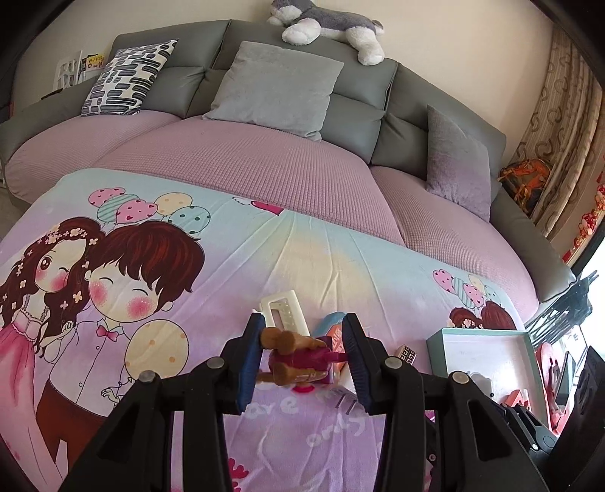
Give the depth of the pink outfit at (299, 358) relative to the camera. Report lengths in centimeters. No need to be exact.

I'd estimate 10 cm.

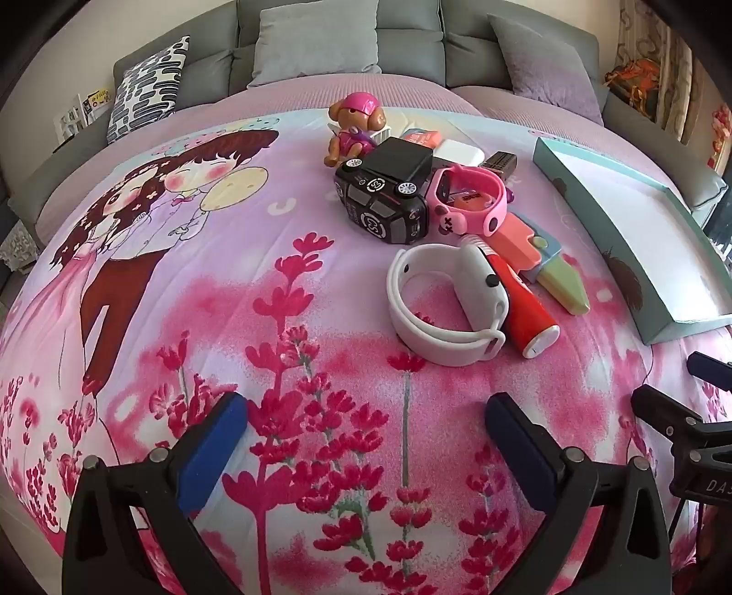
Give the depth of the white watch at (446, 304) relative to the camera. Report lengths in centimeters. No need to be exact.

I'd estimate 13 cm.

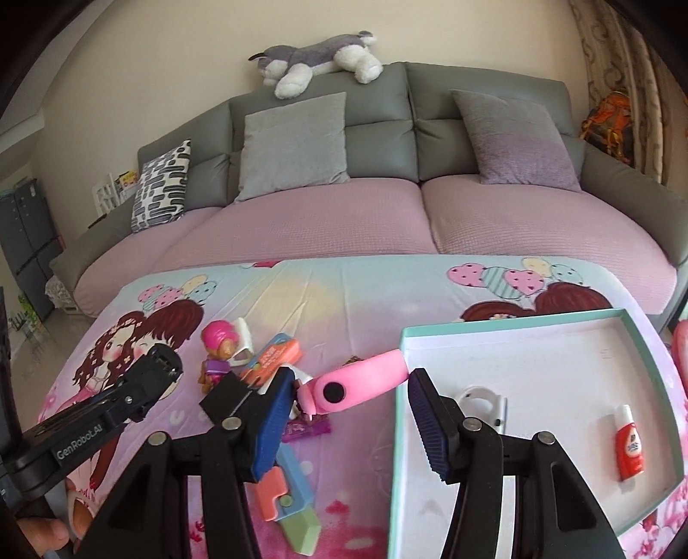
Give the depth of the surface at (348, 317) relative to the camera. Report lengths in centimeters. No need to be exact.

I'd estimate 31 cm.

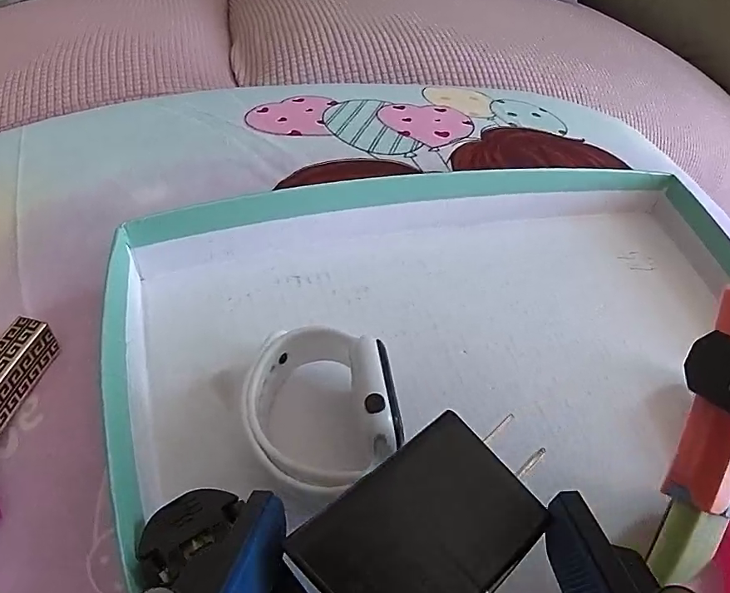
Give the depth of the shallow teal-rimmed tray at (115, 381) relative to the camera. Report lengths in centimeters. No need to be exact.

I'd estimate 14 cm.

